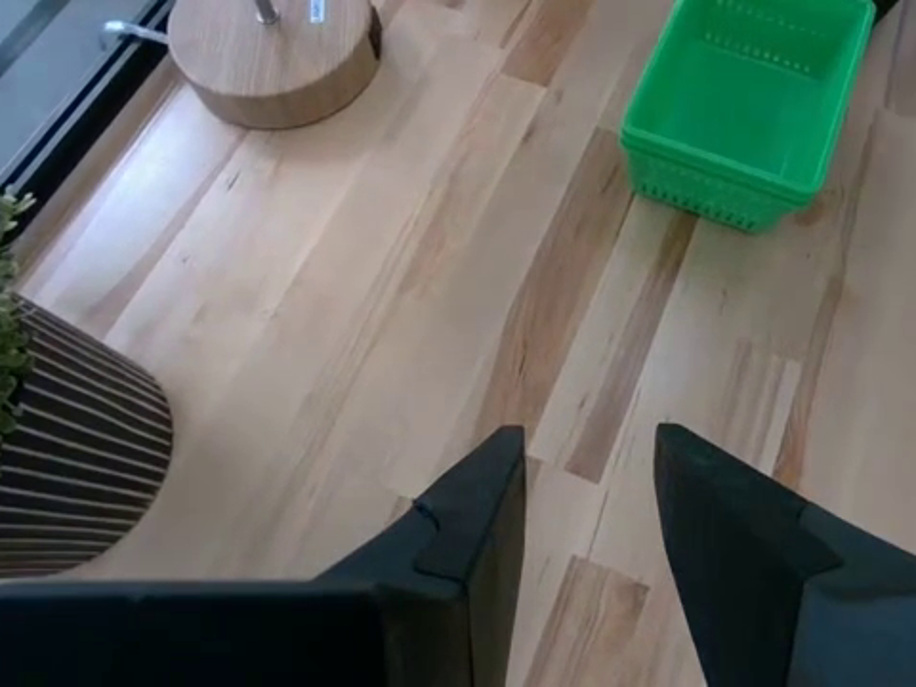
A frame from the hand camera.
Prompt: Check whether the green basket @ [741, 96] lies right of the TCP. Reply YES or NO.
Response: YES

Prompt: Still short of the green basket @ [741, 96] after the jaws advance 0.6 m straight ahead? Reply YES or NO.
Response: NO

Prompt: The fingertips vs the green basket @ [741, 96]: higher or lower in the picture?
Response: lower

